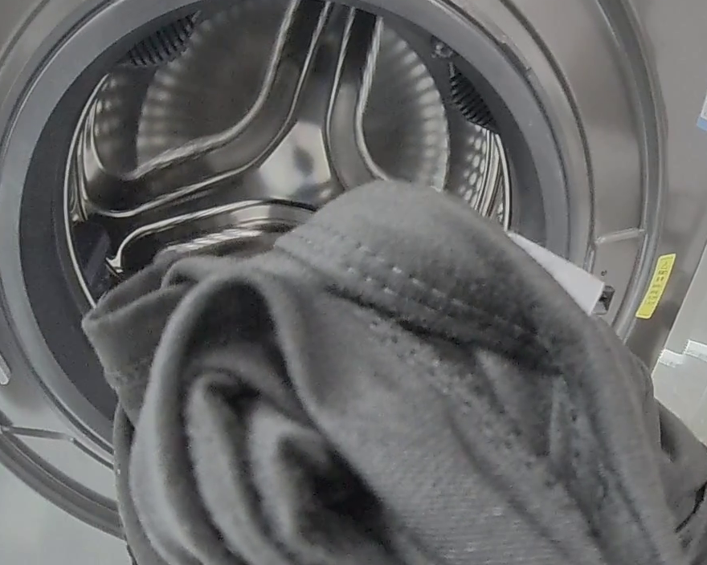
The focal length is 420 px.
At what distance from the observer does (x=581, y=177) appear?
0.690 ft

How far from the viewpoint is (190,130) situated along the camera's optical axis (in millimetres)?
445

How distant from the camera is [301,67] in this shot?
1.371ft

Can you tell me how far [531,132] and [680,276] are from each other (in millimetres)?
186

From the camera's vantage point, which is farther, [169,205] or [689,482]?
[169,205]

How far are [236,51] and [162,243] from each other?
0.227 m

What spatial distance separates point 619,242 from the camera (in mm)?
232

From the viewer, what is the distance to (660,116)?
18.7cm

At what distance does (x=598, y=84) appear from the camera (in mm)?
182

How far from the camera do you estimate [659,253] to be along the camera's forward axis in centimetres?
23.4

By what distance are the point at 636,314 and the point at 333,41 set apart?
0.399 metres

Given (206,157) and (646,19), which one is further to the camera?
(206,157)

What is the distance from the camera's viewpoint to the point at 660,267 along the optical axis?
9.44 inches

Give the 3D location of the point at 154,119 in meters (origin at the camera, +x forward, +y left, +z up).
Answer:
(0.439, 0.222, 0.164)

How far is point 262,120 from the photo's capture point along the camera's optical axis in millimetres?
433

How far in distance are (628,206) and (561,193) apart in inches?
2.32

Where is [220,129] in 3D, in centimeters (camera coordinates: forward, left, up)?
(44.5, 14.8, 15.6)

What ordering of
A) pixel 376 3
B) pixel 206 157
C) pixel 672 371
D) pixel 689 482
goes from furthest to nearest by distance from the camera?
pixel 672 371 → pixel 206 157 → pixel 376 3 → pixel 689 482

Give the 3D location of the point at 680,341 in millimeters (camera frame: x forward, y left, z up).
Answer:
(950, -915, -198)

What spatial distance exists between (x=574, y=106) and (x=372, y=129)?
11.88 inches

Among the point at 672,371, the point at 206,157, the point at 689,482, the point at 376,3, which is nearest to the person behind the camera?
the point at 689,482

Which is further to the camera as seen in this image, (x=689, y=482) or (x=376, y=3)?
(x=376, y=3)

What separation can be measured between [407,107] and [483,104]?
0.260 metres
